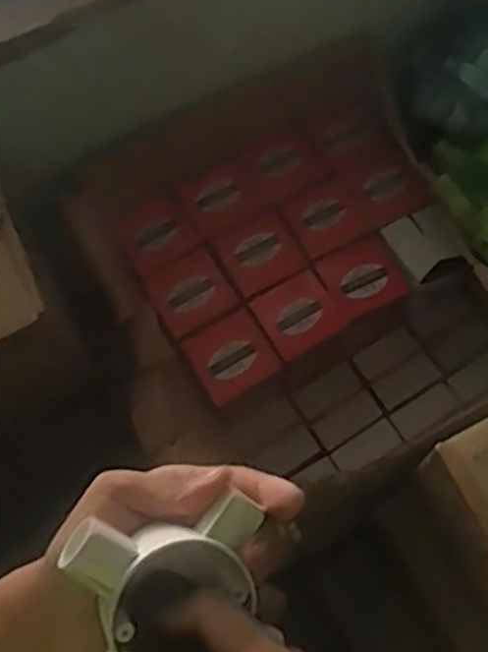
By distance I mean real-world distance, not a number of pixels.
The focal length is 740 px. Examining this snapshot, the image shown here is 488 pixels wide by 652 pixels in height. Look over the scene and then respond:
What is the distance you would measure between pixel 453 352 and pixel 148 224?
0.564 metres

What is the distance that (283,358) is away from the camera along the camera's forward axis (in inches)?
45.52

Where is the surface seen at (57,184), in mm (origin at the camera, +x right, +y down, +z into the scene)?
(-276, -211, 1116)

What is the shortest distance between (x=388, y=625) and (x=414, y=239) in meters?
0.619

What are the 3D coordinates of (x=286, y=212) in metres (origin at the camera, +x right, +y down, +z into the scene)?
(0.072, -0.190, 1.232)

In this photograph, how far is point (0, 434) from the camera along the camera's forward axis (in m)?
1.132

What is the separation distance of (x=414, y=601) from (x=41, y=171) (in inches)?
33.79

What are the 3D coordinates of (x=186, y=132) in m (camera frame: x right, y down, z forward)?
(-0.091, -0.307, 1.169)

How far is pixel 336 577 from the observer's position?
1.204 metres

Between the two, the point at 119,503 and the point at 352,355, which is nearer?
the point at 119,503

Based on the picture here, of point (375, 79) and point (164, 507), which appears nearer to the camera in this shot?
point (164, 507)

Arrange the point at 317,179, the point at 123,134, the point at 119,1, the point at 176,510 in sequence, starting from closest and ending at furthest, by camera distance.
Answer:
the point at 176,510 < the point at 119,1 < the point at 123,134 < the point at 317,179

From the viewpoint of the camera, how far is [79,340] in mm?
1120

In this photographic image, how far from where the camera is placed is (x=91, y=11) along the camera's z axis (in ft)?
3.055

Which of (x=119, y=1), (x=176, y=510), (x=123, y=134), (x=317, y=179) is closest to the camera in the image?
(x=176, y=510)

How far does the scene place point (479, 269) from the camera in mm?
1020

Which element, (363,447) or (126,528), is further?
(363,447)

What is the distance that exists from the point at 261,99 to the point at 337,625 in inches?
33.85

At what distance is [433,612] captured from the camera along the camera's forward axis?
1.134 metres

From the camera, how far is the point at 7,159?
1.041 meters

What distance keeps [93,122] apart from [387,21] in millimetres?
469

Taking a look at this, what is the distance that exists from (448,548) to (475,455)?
0.344m

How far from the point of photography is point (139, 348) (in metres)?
1.064
